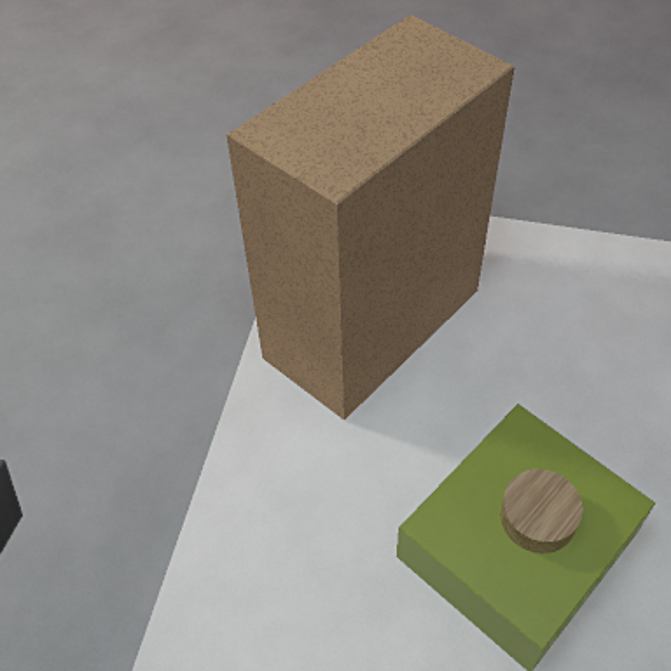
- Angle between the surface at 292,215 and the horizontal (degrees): 90
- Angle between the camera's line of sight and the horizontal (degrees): 53
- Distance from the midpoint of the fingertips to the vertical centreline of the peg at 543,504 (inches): 5
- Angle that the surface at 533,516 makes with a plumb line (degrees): 90
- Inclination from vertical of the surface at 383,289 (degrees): 0
